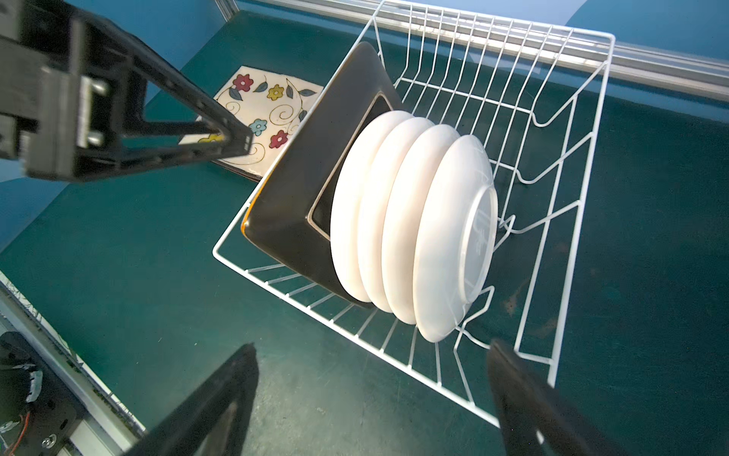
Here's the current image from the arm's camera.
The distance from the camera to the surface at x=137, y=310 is 38.4 cm.
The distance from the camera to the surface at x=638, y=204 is 35.5 cm.
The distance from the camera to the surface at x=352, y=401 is 30.5 cm.
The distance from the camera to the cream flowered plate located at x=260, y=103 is 49.9 cm.
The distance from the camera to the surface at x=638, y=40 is 37.3 cm.
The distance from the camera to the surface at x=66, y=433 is 32.5 cm.
